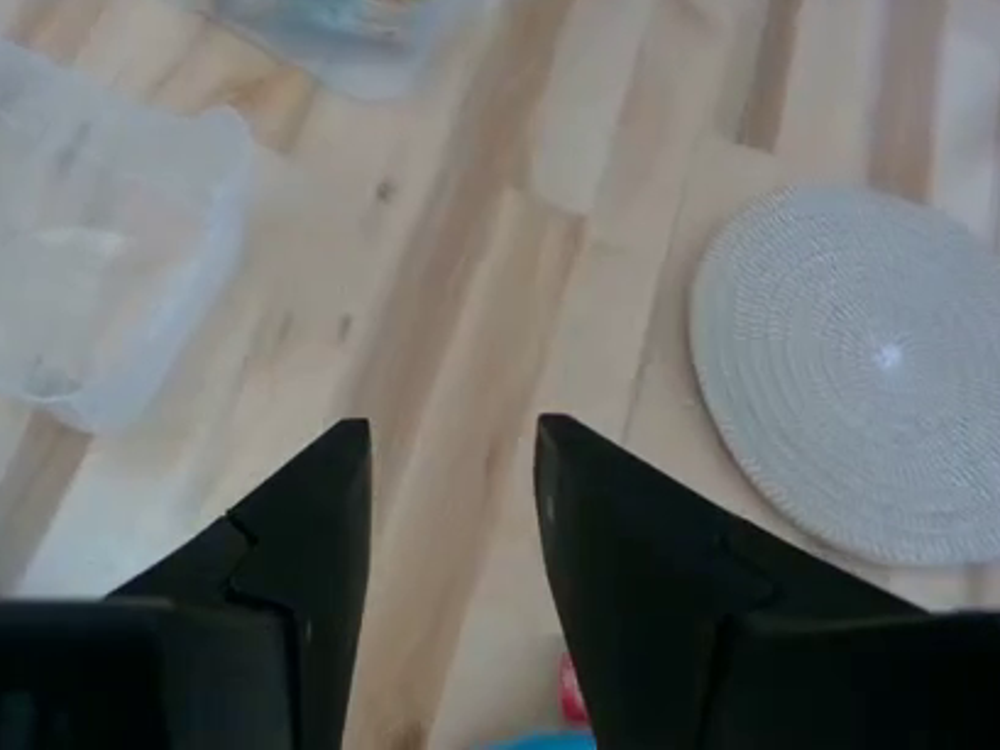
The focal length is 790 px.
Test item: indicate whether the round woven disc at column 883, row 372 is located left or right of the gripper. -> Right
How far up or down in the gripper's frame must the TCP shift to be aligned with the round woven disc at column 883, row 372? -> 101 millimeters down
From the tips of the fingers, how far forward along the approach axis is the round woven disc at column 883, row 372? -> 257 millimeters
